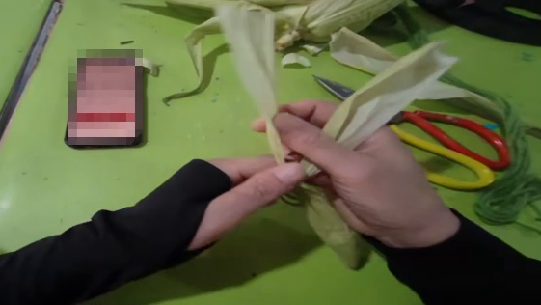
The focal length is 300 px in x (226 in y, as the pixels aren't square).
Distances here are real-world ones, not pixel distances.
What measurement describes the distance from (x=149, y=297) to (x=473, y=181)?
0.315 metres

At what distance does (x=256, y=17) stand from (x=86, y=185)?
224 mm

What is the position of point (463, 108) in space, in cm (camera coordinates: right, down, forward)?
(19.1, -6.2, 40.2)

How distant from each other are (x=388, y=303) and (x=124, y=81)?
1.163ft

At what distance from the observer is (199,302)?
8.73 inches

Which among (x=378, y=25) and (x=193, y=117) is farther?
(x=378, y=25)

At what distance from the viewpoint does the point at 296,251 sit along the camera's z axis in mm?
272

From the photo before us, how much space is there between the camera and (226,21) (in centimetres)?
14.8

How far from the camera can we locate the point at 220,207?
0.163m

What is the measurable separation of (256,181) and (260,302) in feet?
0.462

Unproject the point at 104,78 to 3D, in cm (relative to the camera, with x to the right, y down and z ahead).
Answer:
(-18.3, -11.2, 30.7)

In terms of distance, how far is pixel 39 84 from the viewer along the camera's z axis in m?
0.301

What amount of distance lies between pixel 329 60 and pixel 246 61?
10.86 inches

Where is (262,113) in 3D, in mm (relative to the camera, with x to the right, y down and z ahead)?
(-5, -29, 174)

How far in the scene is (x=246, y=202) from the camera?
16.8cm

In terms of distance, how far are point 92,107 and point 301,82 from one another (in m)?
0.248

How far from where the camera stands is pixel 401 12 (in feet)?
1.491

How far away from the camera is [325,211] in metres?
0.214

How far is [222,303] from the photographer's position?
0.227 metres
